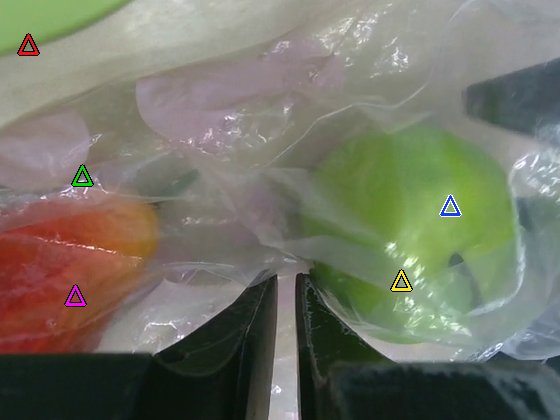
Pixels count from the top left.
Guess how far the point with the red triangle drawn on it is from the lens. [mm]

113 millimeters

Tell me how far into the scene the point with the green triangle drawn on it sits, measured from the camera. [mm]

129 millimeters

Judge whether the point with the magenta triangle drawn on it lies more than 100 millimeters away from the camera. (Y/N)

Y

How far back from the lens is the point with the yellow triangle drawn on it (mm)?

134 millimeters

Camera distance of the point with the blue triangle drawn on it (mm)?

133 millimeters

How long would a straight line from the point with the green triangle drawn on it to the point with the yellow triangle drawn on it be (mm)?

111 millimeters

